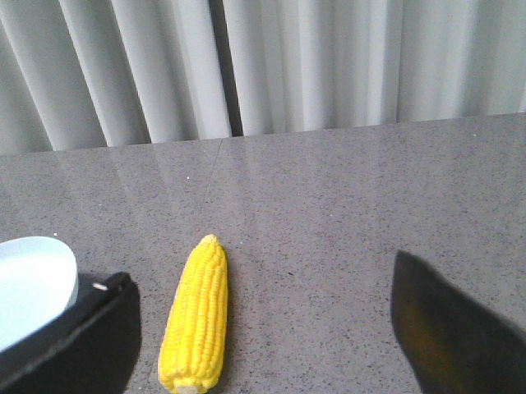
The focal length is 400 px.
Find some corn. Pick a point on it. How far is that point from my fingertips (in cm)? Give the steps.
Where the fingertips would meet: at (270, 298), depth ~ 11.7 cm
Corn: at (191, 356), depth ~ 31.3 cm
Ahead = object depth - fingertip depth = 31.3 - 11.7 = 19.6 cm
Right of the fingertips ~ -5.6 cm
Down from the fingertips ~ 9.8 cm
Total distance = sqrt(ahead**2 + right**2 + down**2) = sqrt(19.6**2 + (-5.6)**2 + 9.8**2) = 22.6 cm
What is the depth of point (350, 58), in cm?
69.1
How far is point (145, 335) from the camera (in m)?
0.390
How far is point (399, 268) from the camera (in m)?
0.114
